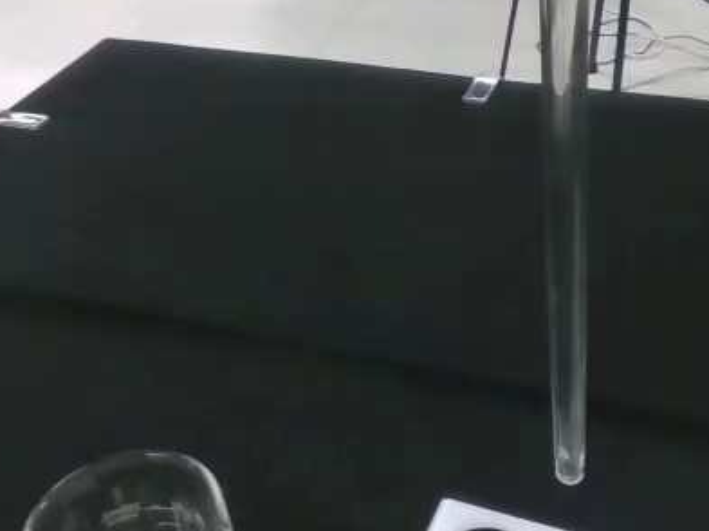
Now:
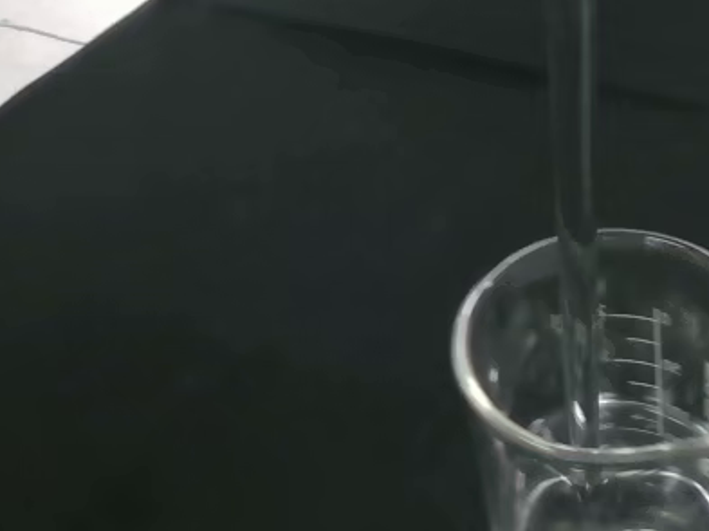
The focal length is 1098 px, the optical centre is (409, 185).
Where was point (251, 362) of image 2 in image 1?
out of view
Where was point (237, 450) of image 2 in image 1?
out of view
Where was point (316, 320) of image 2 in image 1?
out of view
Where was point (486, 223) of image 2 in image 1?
[89, 441]
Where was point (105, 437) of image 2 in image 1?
out of view
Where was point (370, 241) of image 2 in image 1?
out of view
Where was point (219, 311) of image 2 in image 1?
out of view
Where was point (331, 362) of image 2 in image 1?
out of view
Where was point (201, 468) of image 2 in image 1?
out of view
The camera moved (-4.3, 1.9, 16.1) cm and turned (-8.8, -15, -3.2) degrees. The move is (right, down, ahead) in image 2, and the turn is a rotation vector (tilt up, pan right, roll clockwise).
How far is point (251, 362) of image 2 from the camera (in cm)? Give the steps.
Same point in image 1: out of view, so can't triangulate
Depth by eye ≈ 38.2 cm
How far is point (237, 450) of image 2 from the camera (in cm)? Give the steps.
Same point in image 1: out of view, so can't triangulate
Depth by eye ≈ 35.3 cm
